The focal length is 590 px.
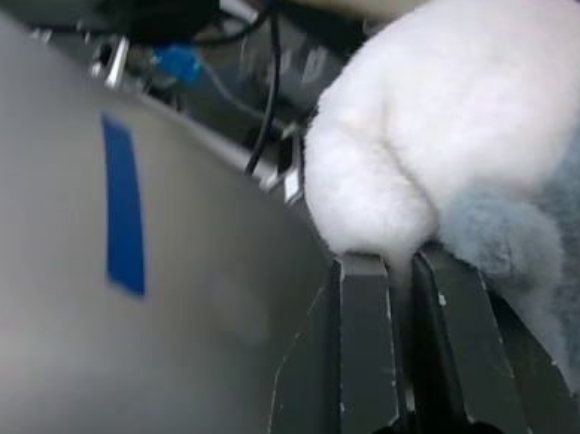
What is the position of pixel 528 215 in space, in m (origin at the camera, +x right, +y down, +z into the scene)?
(0.034, 0.000, 0.082)

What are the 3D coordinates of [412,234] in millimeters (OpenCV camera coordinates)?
(18, 3, 85)

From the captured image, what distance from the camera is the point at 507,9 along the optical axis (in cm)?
9.5

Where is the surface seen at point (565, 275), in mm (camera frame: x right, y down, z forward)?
(40, 8, 83)

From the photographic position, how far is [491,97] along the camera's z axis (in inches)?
3.46

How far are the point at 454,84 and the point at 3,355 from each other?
10.9 cm

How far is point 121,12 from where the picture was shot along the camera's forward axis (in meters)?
0.314

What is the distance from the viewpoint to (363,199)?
0.293ft

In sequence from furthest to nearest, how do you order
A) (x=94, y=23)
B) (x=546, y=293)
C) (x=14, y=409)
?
(x=94, y=23)
(x=14, y=409)
(x=546, y=293)

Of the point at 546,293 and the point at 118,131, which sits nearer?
the point at 546,293

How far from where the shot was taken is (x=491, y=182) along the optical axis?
84mm

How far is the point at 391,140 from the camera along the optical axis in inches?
3.73

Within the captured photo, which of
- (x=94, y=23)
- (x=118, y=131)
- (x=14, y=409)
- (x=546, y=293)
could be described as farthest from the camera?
(x=94, y=23)

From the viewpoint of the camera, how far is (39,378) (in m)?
0.132

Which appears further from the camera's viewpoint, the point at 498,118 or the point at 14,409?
the point at 14,409

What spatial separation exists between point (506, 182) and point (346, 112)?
0.103 feet

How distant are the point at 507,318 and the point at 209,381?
0.101 metres

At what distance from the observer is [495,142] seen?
8.5cm

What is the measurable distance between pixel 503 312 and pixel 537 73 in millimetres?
38

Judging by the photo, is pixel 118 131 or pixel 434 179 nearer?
pixel 434 179

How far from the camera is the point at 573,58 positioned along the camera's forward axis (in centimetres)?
8.8

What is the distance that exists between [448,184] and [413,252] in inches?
0.46
